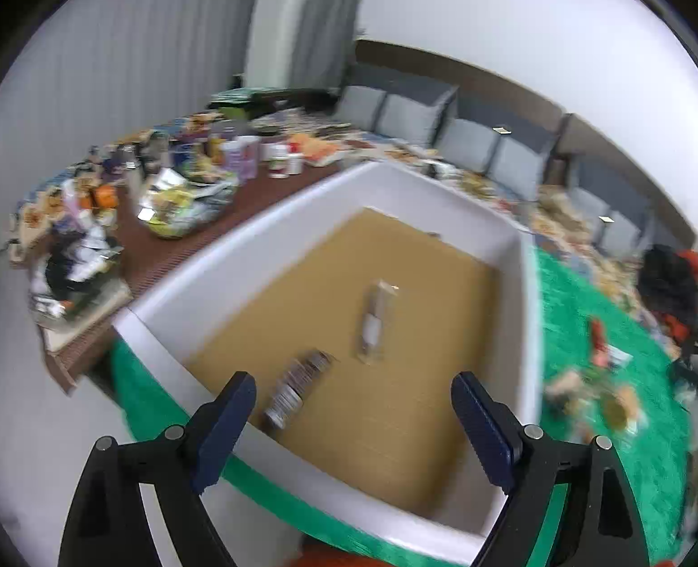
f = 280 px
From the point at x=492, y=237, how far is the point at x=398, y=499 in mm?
427 millimetres.

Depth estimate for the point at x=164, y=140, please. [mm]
550 millimetres.

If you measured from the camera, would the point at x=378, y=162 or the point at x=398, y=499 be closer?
The point at x=398, y=499.

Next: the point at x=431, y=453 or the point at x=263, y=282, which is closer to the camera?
The point at x=431, y=453.

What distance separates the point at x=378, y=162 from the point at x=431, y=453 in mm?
458 millimetres.

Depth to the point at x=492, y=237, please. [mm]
441 millimetres.

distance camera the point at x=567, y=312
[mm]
424 millimetres.

